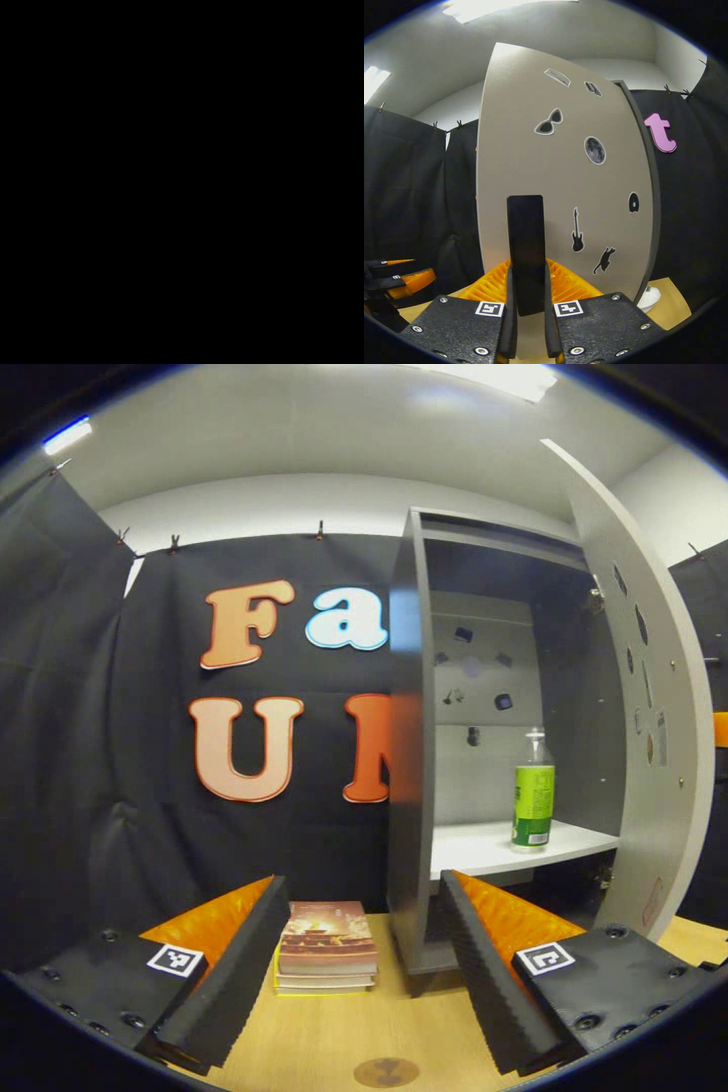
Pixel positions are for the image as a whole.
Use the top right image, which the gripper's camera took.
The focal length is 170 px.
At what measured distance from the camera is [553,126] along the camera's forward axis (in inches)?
7.90

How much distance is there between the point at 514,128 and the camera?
17.2 centimetres

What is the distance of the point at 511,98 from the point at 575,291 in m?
0.230

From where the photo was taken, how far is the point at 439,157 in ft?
3.210

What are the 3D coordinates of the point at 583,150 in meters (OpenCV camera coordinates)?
(0.054, -0.049, 0.220)

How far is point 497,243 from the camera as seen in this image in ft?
0.450

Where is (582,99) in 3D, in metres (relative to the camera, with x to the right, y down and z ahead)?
(0.068, -0.164, 0.246)

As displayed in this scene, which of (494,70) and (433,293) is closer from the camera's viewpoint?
(494,70)

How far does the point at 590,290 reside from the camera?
81 millimetres

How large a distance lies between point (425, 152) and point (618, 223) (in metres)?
1.274

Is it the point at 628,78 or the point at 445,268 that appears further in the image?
the point at 628,78

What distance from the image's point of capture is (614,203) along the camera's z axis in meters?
0.237

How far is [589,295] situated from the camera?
0.075 meters

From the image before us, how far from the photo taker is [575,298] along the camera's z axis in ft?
0.246

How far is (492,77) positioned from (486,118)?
0.275ft

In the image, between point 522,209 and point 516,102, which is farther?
point 516,102

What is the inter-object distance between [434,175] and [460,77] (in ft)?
5.115
